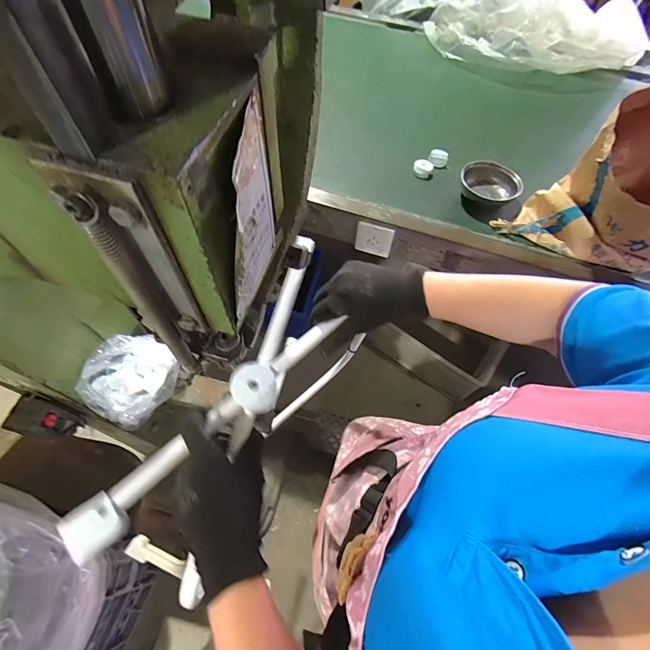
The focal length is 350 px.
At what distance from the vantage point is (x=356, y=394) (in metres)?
1.52

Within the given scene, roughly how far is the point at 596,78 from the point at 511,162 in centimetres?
39.0

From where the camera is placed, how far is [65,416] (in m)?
0.56

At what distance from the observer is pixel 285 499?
4.225 feet

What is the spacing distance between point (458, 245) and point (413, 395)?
2.933 feet

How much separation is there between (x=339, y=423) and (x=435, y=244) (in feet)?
2.56

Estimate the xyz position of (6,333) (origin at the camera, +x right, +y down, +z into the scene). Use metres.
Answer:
(-0.362, 0.009, 0.397)

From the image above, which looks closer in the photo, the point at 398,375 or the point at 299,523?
the point at 299,523

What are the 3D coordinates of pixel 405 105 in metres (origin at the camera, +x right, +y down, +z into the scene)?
(0.353, -0.967, 1.536)

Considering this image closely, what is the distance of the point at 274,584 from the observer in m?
1.14

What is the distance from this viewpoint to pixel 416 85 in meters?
1.45

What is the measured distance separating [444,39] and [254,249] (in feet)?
5.33

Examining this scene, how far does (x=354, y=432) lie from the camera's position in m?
0.81

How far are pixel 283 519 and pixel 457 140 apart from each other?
1733 mm

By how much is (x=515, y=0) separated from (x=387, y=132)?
0.60 meters

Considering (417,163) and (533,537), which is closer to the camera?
(533,537)

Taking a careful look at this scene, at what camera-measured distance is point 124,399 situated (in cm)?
50.8

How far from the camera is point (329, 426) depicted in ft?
4.31

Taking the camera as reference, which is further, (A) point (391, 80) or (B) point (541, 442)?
(A) point (391, 80)

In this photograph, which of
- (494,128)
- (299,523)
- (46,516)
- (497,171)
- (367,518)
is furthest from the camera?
(494,128)

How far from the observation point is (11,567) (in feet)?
1.01

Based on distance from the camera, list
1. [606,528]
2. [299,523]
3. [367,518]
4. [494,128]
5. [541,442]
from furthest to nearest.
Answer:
1. [494,128]
2. [299,523]
3. [367,518]
4. [541,442]
5. [606,528]

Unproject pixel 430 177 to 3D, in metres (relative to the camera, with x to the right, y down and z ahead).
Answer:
(0.283, -0.394, 0.932)
